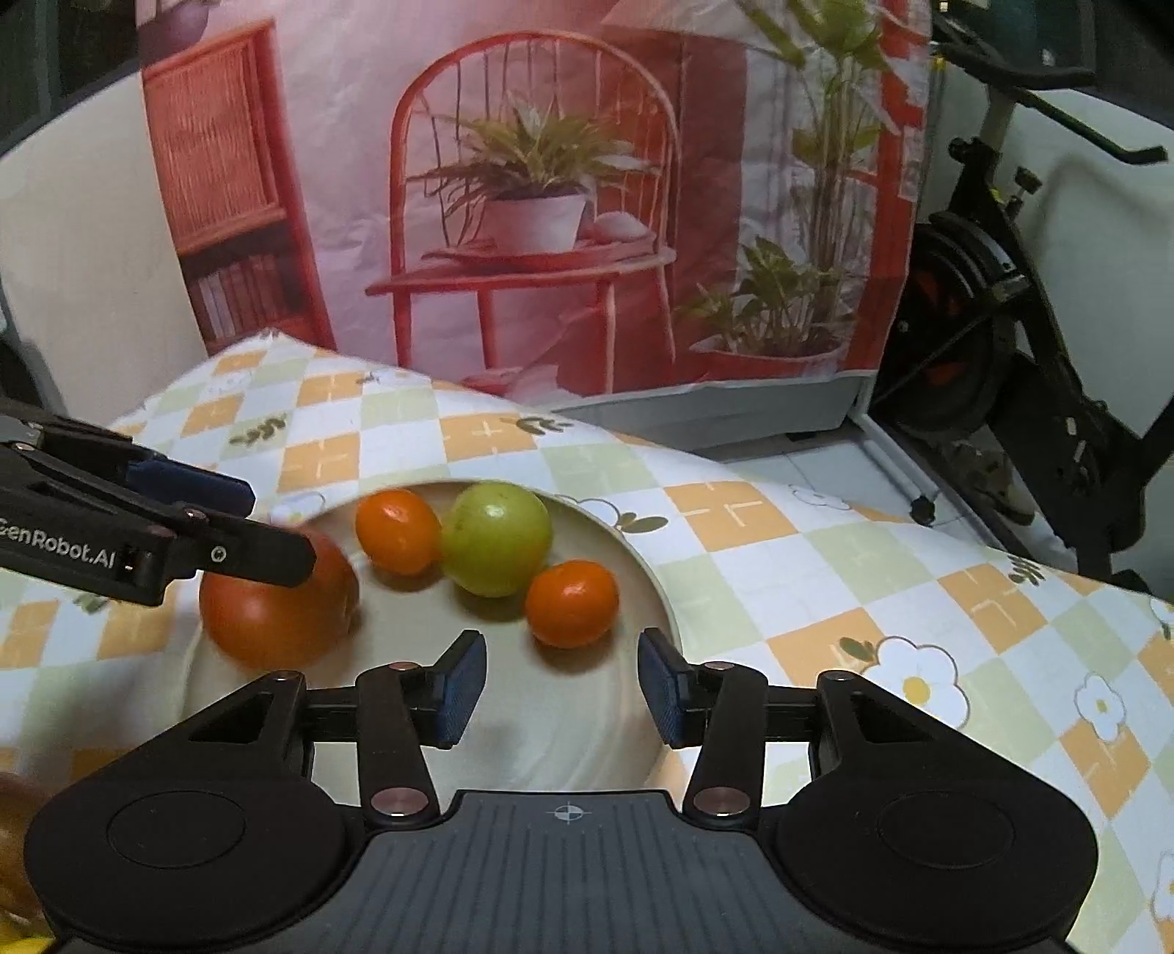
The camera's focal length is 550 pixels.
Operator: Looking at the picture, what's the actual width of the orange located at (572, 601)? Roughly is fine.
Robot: That'd be about 3 cm.
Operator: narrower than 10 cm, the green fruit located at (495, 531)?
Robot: Yes.
